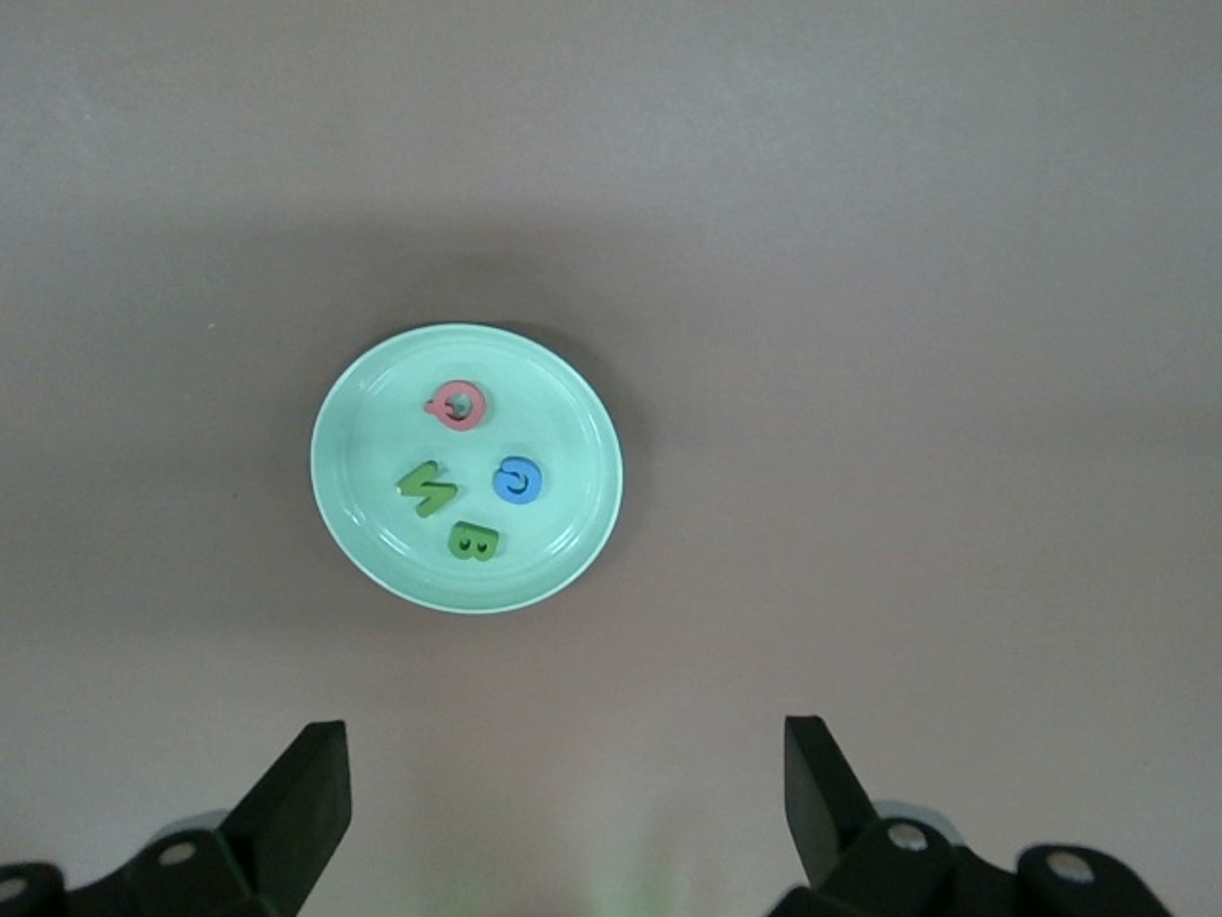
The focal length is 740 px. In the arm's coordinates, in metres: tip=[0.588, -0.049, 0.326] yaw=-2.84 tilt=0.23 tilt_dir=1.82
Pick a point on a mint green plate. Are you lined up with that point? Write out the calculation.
Mint green plate: at (375, 430)
Where the gripper would land: (598, 379)
Error right in the image ≈ -0.146 m
Error up in the image ≈ -0.030 m
Image right, in the arm's axes = (cos(yaw), sin(yaw)) = (cos(-2.84), sin(-2.84)) = (-0.955, -0.297)
Image up, in the arm's axes = (-sin(yaw), cos(yaw)) = (0.297, -0.955)
Move = error right × image right + error up × image up = -0.146 × (-0.955, -0.297) + (-0.030) × (0.297, -0.955) = (0.131, 0.072) m
New position = tip + move = (0.588, -0.049) + (0.131, 0.072) = (0.719, 0.023) m
Length of the move = √(0.131² + 0.072²) = 0.149 m
Lined up (within 0.02 m)? 0.149 ≥ 0.02, so no
